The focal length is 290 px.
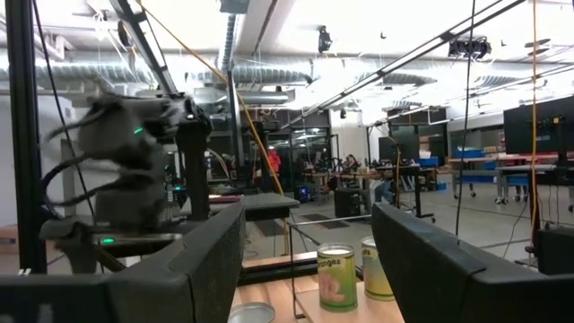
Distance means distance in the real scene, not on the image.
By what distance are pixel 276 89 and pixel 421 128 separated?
272.1cm

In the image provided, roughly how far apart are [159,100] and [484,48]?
4.948 metres

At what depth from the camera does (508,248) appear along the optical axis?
112.74 inches

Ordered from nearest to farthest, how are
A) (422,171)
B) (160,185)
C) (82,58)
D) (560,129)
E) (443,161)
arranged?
1. (160,185)
2. (560,129)
3. (82,58)
4. (422,171)
5. (443,161)

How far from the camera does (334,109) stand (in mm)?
5467

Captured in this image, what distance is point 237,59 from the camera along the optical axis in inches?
172.01

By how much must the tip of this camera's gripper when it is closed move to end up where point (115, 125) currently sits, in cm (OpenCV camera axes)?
(-20.0, -6.2, 21.4)

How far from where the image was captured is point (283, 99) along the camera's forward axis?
5293 mm

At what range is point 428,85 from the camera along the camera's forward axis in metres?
5.221

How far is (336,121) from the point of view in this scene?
5.463 m

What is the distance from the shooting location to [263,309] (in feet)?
1.948

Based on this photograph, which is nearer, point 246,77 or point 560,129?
point 560,129

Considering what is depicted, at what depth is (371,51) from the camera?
4.508 metres

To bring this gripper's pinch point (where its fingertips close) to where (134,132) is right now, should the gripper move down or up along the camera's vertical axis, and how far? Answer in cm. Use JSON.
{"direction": "up", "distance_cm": 5.5}

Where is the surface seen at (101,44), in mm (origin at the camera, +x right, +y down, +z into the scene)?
(-2396, -1565, 3781)

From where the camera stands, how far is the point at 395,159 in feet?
14.893

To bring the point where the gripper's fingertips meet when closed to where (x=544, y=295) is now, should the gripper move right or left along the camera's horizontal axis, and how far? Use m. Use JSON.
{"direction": "right", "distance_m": 0.029}

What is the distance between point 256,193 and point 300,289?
82.9 centimetres

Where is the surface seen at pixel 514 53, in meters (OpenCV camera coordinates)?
(3.616, -1.735, 4.528)

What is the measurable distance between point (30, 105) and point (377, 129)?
5.294 m

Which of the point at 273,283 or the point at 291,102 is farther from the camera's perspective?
the point at 291,102

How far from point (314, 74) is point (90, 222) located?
4620 millimetres

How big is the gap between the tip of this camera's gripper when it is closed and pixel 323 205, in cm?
536.7

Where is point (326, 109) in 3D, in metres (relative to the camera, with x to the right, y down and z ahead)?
(0.781, -1.030, 5.486)

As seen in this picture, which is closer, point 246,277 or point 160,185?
point 160,185

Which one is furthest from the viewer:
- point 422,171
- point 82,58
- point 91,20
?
point 422,171

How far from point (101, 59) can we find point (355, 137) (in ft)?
13.764
